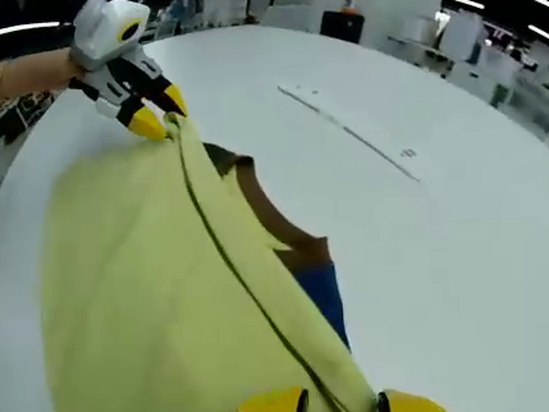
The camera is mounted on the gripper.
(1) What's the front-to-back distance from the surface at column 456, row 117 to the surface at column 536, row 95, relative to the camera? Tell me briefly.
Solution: 672 mm more distance.
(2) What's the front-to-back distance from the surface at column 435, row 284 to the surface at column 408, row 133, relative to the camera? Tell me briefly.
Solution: 168 mm more distance.
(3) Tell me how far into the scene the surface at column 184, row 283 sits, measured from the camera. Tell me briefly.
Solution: 155 mm.
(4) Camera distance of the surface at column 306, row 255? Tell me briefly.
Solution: 169 mm from the camera.
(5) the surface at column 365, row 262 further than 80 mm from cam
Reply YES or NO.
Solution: YES.
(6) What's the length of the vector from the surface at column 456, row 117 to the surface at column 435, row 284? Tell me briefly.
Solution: Roughly 411 mm.
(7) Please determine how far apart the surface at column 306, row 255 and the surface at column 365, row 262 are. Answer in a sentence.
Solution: It comes to 40 mm.
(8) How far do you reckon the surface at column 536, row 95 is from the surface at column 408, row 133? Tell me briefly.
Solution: Just about 1835 mm.
